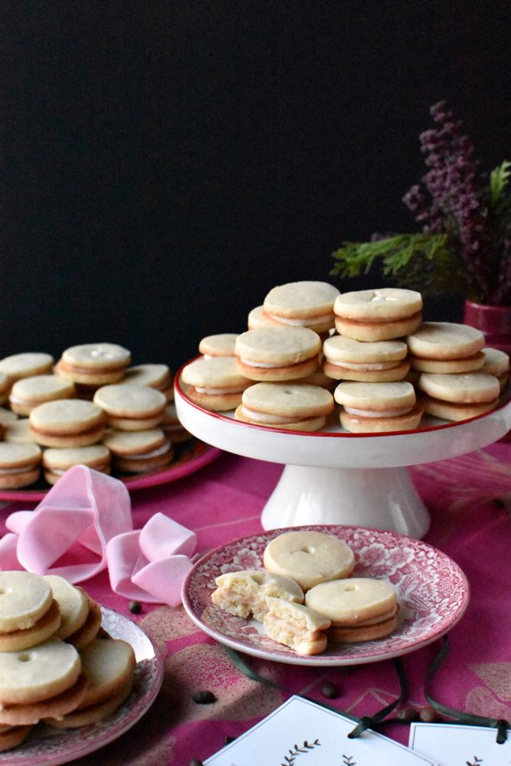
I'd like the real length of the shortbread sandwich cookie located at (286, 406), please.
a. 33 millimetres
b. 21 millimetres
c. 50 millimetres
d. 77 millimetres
c.
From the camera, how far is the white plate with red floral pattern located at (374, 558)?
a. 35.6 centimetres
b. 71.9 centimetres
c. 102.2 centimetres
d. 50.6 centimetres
b.
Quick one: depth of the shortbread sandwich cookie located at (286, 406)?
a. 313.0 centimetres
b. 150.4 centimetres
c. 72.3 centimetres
c.
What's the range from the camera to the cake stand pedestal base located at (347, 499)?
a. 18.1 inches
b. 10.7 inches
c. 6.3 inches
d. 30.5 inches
d.
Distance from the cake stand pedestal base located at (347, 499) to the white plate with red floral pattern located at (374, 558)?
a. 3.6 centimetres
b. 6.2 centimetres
b.
